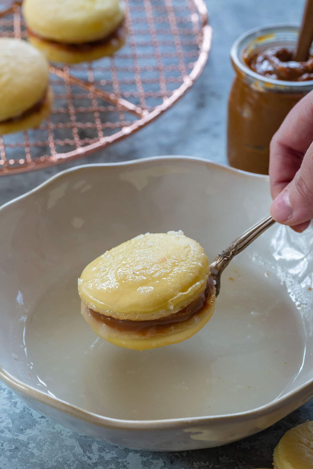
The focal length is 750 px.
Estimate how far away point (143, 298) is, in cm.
30.3
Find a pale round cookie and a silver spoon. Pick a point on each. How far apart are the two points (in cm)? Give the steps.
Pale round cookie: pixel (148, 291), depth ~ 30.4 cm
Silver spoon: pixel (236, 250), depth ~ 34.6 cm
Offset in the image plane ~ 4.3 cm
Depth offset = 34.6 - 30.4 = 4.2 cm
Straight-line distance = sqrt(offset in the image plane**2 + depth offset**2) = sqrt(4.3**2 + 4.2**2) = 6.0 cm
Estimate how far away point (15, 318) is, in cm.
33.4
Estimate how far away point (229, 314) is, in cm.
34.4
